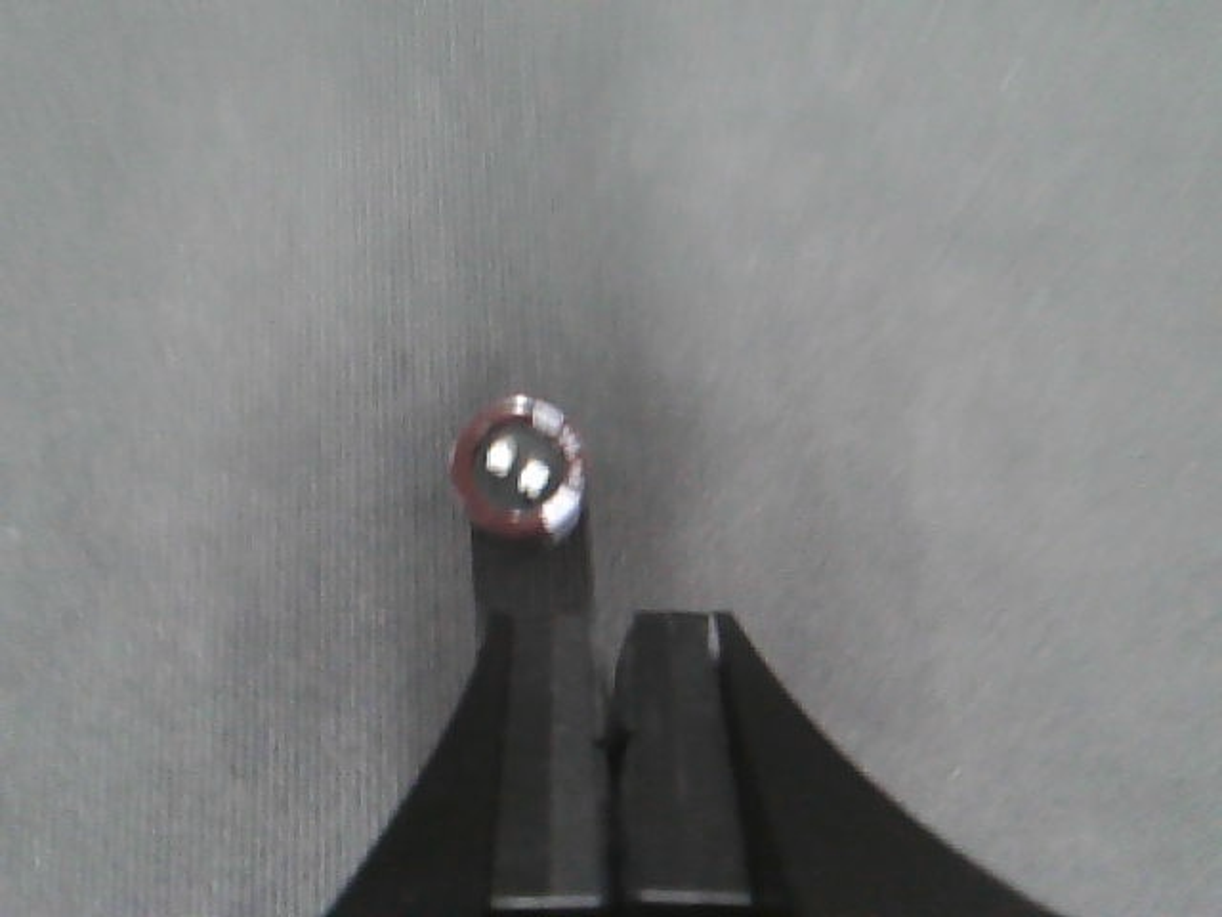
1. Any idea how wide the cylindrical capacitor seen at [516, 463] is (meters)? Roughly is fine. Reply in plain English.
The width across the cylindrical capacitor seen at [516, 463] works out to 0.03 m.
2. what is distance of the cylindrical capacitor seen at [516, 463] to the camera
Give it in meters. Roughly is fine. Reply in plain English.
The estimated depth of the cylindrical capacitor seen at [516, 463] from the camera is 0.21 m.
